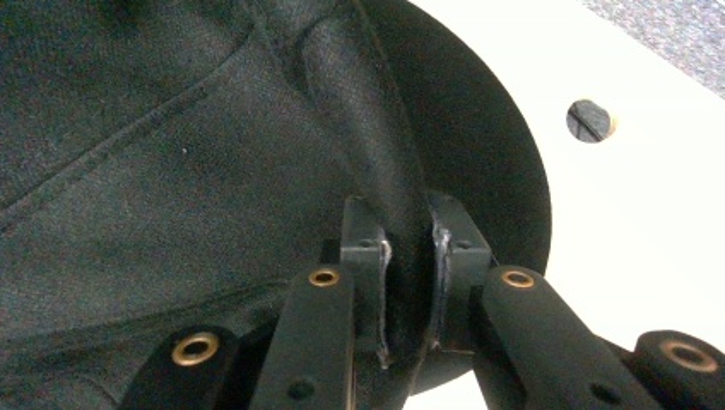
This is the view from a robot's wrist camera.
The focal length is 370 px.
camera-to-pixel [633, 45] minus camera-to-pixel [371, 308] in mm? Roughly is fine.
My estimate is 286 millimeters.
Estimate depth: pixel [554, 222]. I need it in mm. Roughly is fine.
Pixel [554, 222] sits about 373 millimeters away.
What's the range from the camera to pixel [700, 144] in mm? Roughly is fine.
The depth is 356 millimeters.
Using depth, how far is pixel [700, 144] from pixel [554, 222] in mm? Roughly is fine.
Somewhere around 153 millimeters.
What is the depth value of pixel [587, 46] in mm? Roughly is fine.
Around 373 millimeters.
